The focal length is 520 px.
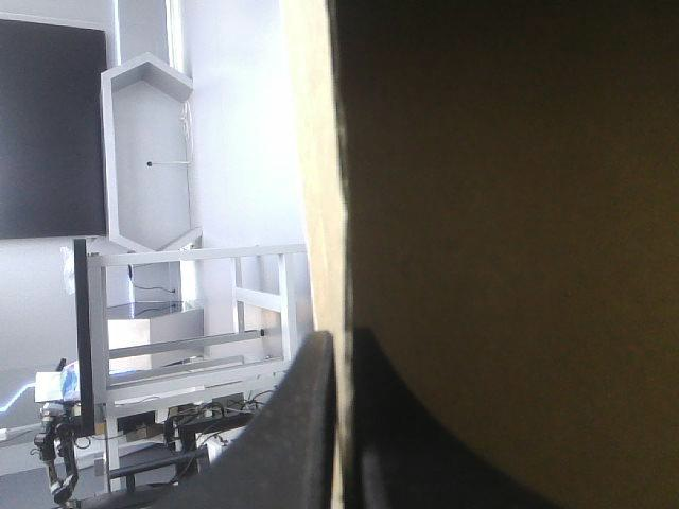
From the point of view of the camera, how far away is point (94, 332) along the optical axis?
90.41 inches

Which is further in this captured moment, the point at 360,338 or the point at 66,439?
the point at 66,439

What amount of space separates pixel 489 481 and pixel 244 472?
30 mm

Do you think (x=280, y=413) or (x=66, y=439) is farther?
(x=66, y=439)

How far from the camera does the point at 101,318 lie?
7.709 feet

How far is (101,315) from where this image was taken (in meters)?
2.350

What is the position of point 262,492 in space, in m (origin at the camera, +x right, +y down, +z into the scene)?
(-0.008, 0.031, 0.061)

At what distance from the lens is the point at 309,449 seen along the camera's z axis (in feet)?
0.236

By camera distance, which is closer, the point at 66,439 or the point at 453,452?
the point at 453,452

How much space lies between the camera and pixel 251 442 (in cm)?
7.4

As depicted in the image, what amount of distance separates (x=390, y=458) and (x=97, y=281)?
2.487m

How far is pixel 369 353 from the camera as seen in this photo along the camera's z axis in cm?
10.2

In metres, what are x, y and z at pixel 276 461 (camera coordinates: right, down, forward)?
(-0.008, 0.030, 0.069)

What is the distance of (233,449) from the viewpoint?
73 mm

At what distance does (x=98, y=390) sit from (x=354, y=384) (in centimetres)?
257.6

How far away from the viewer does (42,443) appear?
8.228 ft
